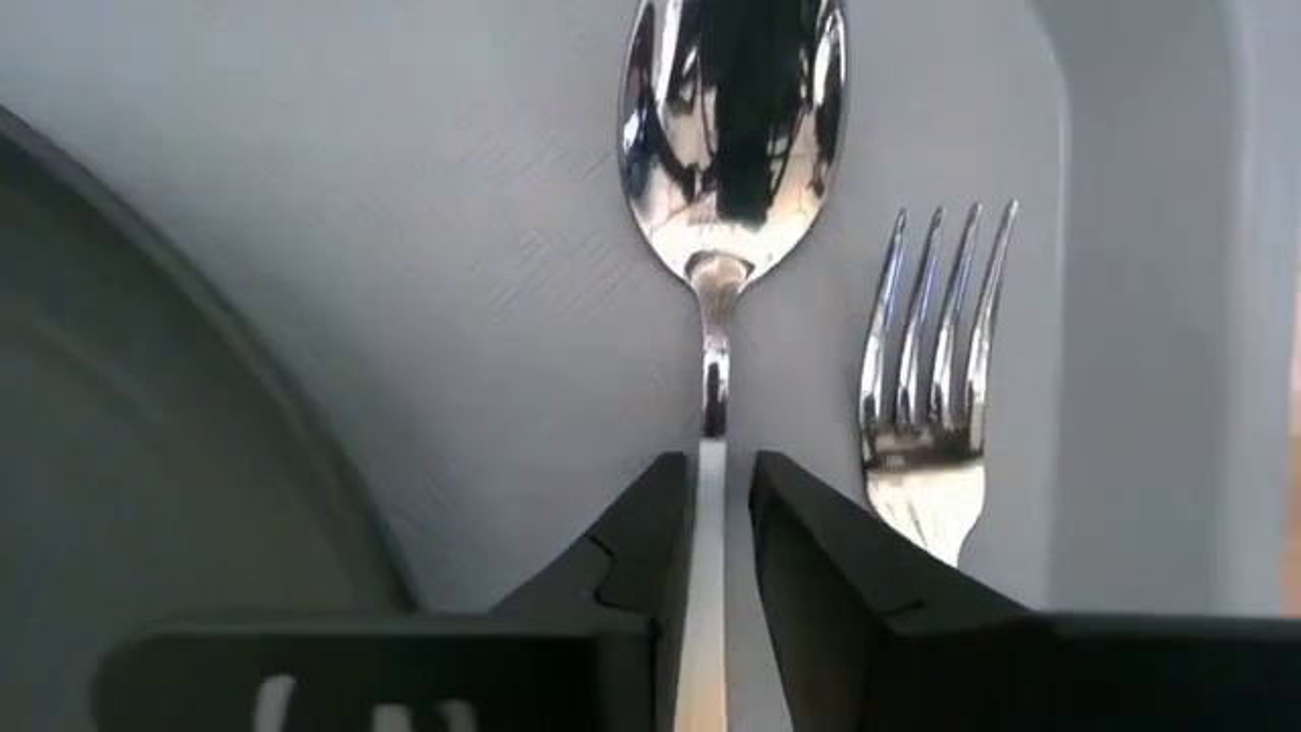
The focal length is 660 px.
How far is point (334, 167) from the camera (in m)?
0.099
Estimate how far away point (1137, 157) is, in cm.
10.0
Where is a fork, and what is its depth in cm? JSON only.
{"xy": [919, 425], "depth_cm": 9.7}
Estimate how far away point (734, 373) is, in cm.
9.8
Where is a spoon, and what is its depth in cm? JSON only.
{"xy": [734, 68], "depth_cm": 9.2}
